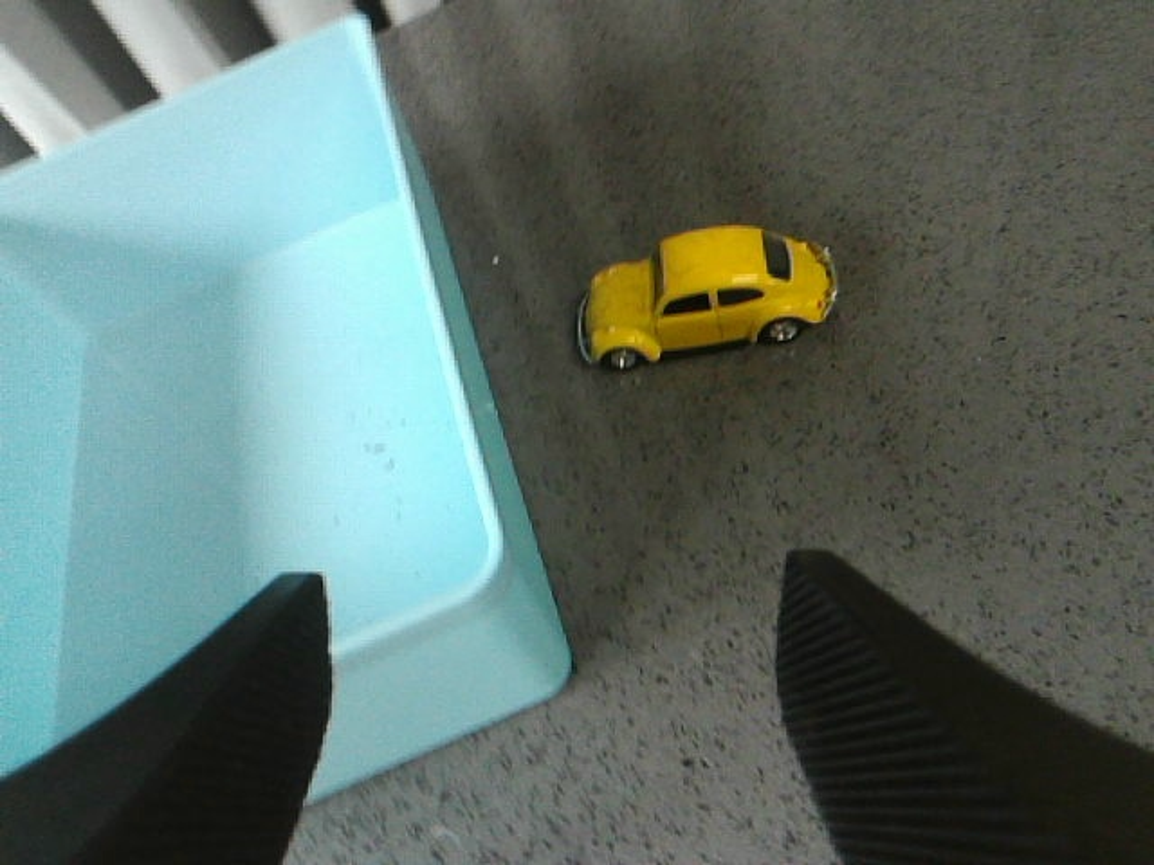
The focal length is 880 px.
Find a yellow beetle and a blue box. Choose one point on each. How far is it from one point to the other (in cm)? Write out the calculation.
Yellow beetle: pixel (723, 283), depth ~ 36.4 cm
Blue box: pixel (246, 397), depth ~ 45.0 cm
Offset in the image plane ~ 23.3 cm
Depth offset = 45.0 - 36.4 = 8.6 cm
Distance = sqrt(offset in the image plane**2 + depth offset**2) = sqrt(23.3**2 + 8.6**2) = 24.8 cm
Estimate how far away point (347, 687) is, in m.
0.253
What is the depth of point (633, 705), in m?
0.308
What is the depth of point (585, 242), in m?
0.452
